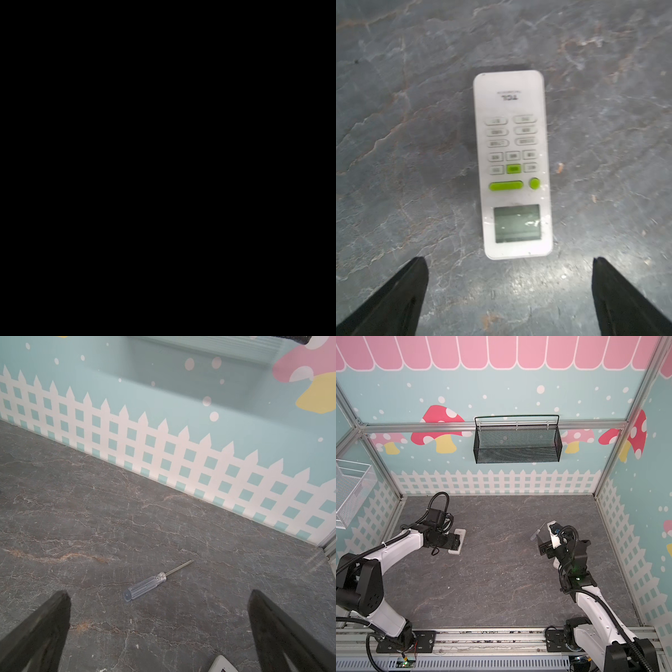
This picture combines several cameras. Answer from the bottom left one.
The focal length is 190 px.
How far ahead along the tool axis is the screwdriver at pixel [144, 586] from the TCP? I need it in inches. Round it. Around 6 in forward.
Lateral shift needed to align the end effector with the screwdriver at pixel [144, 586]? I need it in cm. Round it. Should be 2 cm to the left.
